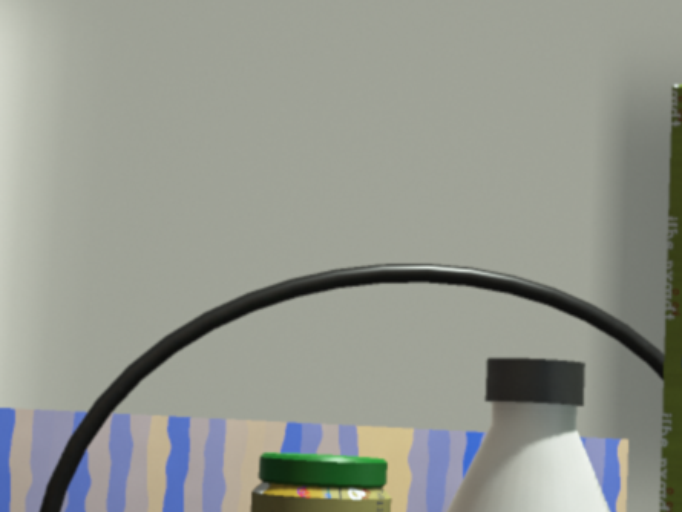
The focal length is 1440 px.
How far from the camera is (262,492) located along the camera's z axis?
731 mm

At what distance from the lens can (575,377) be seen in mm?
428

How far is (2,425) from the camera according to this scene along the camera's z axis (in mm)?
1650

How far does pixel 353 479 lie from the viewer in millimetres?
723

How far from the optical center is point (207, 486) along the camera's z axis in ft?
5.512
